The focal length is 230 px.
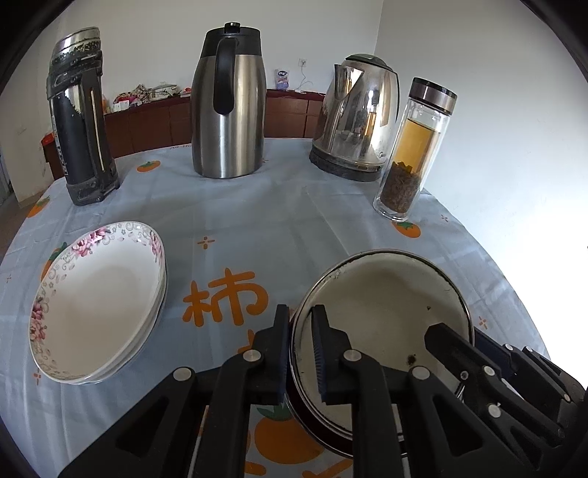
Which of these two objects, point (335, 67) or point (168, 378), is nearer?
point (168, 378)

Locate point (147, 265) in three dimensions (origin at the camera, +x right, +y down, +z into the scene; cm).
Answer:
(-13.9, 1.1, 17.8)

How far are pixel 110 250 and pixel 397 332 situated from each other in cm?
27.7

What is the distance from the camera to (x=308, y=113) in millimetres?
1789

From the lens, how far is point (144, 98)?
136.2 cm

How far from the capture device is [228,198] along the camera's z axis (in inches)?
12.12

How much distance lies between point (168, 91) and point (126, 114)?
43.6 cm

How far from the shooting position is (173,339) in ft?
0.531

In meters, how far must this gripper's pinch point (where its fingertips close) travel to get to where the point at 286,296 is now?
0.079

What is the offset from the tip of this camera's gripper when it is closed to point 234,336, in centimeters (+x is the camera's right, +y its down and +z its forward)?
(-5.1, 3.5, 4.4)

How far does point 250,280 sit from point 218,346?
0.073m

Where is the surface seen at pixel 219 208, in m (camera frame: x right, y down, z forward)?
(-0.103, -0.060, 0.290)

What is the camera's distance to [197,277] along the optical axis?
210 mm

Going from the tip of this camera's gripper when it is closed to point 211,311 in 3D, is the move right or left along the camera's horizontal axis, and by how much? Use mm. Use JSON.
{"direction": "left", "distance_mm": 76}

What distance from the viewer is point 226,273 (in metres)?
0.218

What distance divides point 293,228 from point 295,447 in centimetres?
23.3

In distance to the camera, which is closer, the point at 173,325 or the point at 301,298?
the point at 173,325

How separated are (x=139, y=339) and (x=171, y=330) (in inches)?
1.88

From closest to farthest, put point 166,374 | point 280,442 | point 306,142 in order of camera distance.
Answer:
point 280,442
point 166,374
point 306,142

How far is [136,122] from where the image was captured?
1.344m

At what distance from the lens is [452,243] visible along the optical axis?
31.3 centimetres

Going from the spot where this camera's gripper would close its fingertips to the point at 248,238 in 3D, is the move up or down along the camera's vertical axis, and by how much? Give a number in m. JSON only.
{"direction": "up", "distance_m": 0.052}

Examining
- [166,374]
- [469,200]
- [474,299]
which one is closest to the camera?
[166,374]

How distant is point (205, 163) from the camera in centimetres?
33.3

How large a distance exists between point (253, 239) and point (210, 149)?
0.186 metres

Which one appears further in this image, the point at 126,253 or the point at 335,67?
the point at 335,67

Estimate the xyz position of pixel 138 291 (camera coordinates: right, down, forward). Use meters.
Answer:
(-0.151, 0.037, 0.175)
